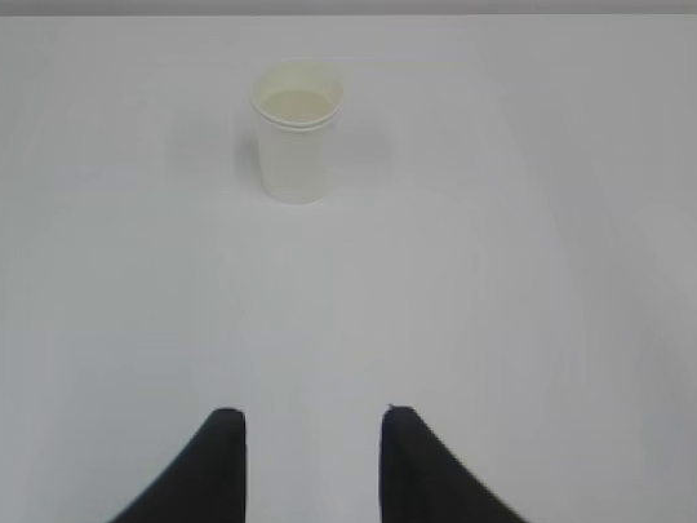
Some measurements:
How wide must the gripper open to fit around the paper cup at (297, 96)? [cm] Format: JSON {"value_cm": 4.9}
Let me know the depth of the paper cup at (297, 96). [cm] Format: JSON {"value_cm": 45.7}
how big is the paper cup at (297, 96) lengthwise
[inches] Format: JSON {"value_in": 4.0}
